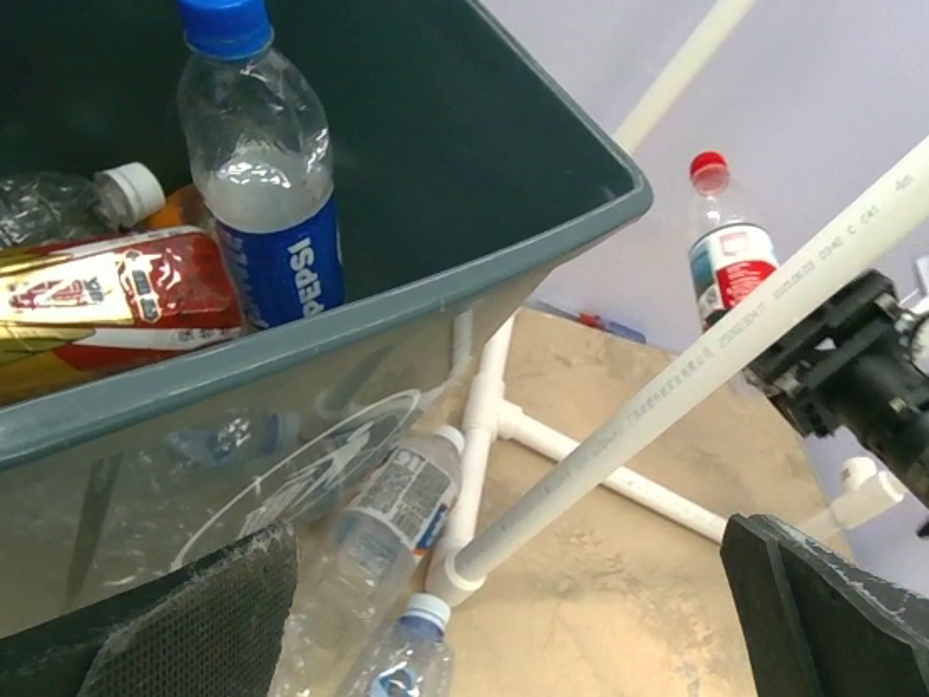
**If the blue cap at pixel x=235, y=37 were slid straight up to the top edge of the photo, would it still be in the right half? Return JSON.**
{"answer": "no"}

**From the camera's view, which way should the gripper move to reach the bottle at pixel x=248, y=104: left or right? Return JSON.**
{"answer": "left"}

